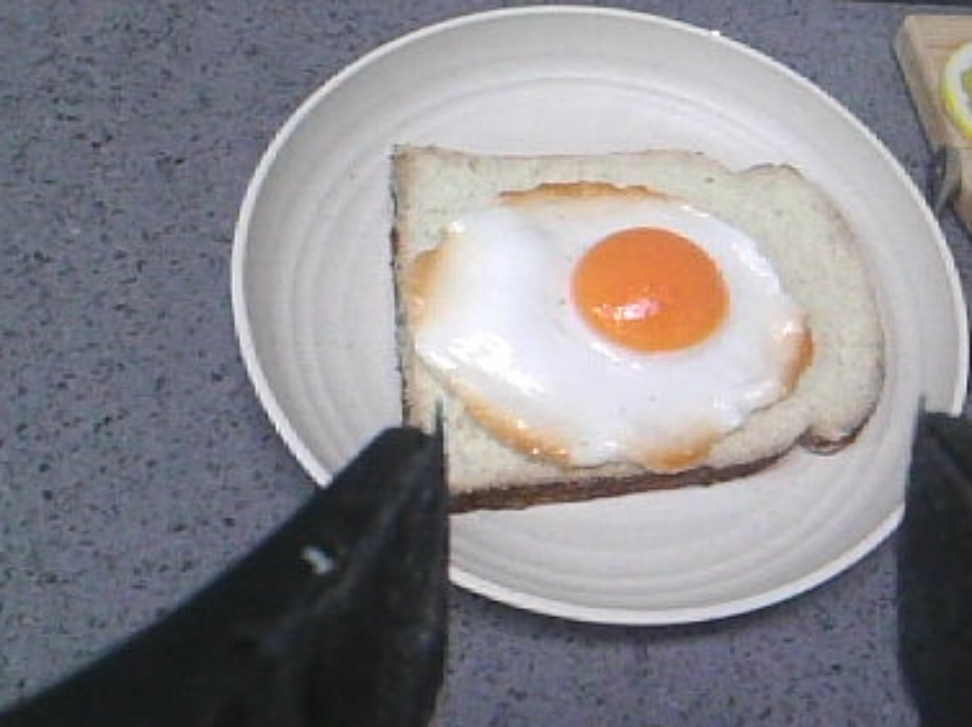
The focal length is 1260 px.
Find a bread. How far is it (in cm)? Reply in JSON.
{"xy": [767, 199], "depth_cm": 37.5}
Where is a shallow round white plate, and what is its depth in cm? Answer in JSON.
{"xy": [516, 81], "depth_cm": 39.7}
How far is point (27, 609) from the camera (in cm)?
28.0
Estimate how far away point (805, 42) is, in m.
0.454
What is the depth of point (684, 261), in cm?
34.2
